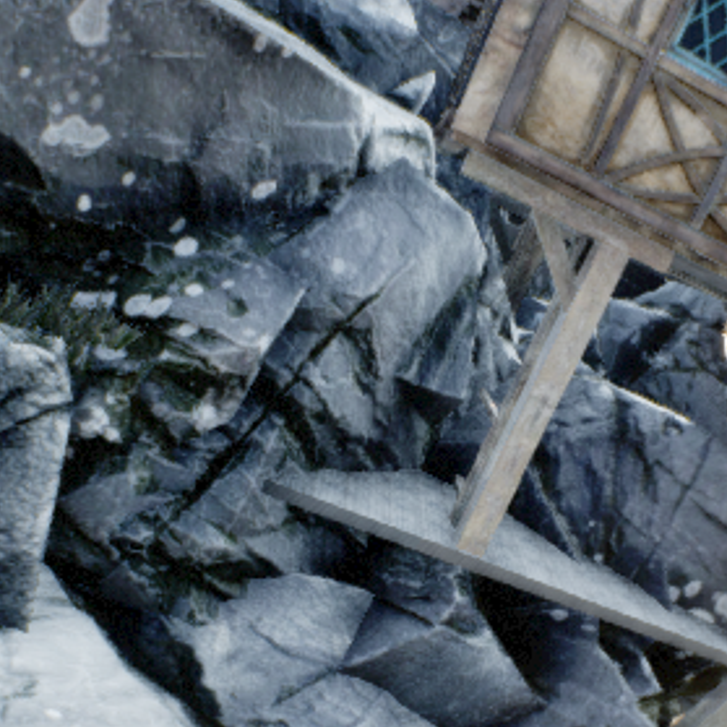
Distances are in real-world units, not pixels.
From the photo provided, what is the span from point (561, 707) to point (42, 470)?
4807 millimetres

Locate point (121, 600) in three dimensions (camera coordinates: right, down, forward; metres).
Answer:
(-1.85, 1.89, 6.66)

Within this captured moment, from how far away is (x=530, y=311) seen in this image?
12.1m

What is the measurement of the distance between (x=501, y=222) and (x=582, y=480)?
133 inches

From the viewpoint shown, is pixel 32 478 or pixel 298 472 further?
pixel 298 472

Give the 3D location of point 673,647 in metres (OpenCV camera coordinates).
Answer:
(3.12, 2.86, 7.73)

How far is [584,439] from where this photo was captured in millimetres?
8827

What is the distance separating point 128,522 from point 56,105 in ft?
9.26

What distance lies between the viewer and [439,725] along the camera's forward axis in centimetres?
734

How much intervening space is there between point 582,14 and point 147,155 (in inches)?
123

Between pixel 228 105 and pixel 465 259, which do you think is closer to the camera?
pixel 228 105

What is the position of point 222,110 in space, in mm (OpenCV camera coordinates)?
(-896, -1657, 6206)

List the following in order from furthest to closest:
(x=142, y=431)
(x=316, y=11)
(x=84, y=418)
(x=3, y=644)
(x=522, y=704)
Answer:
1. (x=316, y=11)
2. (x=522, y=704)
3. (x=142, y=431)
4. (x=84, y=418)
5. (x=3, y=644)

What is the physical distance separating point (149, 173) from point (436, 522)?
3.63 m

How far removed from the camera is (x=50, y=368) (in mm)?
5412

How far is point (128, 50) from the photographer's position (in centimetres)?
560

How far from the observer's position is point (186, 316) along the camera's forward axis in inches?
246

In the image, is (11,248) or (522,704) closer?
(11,248)

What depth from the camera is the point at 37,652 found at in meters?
5.29

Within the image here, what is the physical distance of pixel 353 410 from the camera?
24.4 ft

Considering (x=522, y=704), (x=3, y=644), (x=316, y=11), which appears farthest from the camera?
(x=316, y=11)

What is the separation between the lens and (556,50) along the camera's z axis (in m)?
6.12

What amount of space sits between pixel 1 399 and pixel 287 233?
101 inches
